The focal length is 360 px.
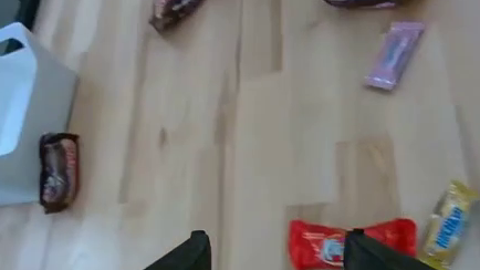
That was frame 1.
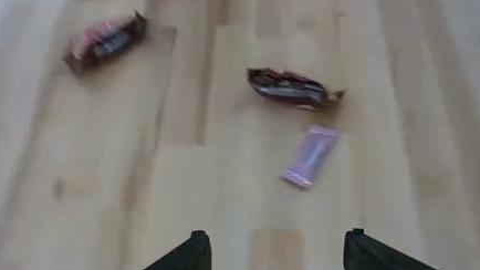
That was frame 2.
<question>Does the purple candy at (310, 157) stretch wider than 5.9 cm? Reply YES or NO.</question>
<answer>NO</answer>
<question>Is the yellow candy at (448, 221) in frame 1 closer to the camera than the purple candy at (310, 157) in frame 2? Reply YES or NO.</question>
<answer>YES</answer>
